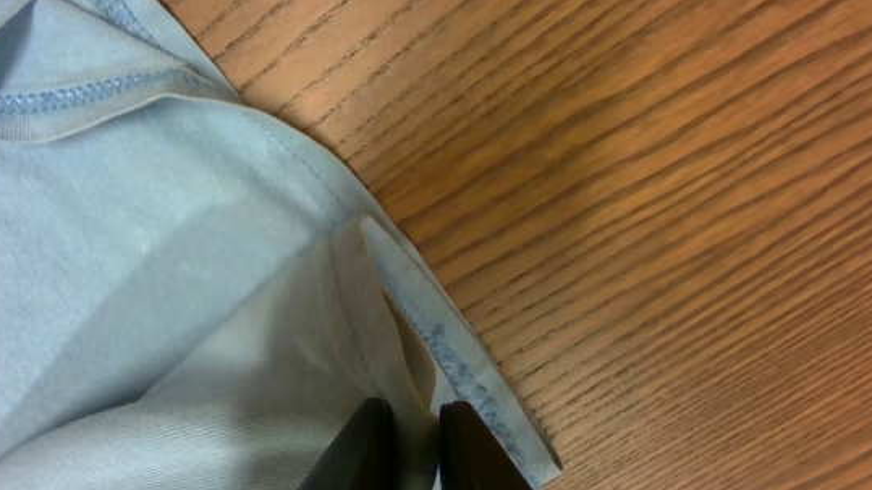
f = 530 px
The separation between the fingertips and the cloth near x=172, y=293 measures 11.0 cm.
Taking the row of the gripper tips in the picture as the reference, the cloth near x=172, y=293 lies above it.
